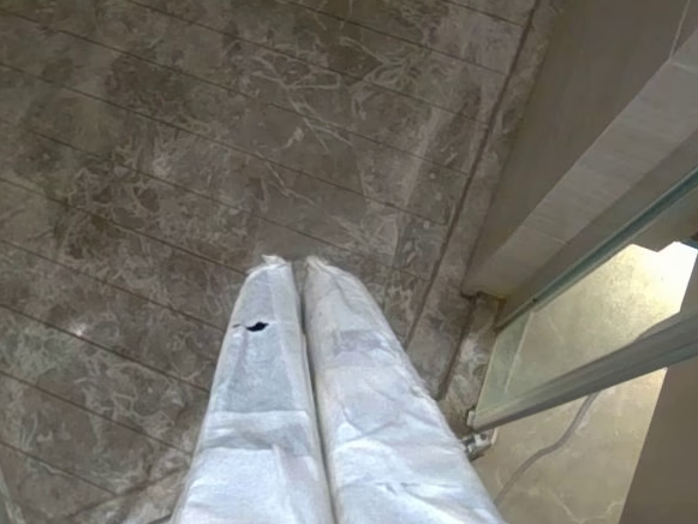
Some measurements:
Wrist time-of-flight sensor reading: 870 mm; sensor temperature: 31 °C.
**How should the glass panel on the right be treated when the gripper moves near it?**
Move slowly and avoid striking it.

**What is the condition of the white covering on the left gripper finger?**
Wrinkled, with a small hole.

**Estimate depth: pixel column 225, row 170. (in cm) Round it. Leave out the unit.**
104

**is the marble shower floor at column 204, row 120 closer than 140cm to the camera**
yep

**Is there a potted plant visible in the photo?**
No, there is no potted plant visible in the photo.

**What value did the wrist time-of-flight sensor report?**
The wrist time-of-flight sensor reported 870 mm.

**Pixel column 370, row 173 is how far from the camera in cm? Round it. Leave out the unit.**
106

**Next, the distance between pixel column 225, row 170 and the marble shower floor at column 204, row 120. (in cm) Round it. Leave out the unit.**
8

